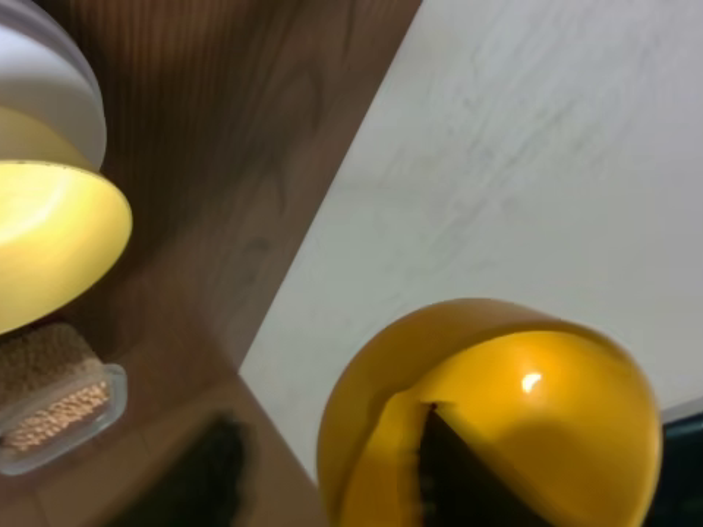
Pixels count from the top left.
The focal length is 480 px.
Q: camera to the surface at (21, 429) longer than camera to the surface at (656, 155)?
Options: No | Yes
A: Yes
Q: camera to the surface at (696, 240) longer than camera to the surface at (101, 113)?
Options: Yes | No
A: Yes
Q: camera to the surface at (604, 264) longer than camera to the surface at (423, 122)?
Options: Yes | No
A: No
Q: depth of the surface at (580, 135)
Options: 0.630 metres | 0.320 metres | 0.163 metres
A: 0.320 metres
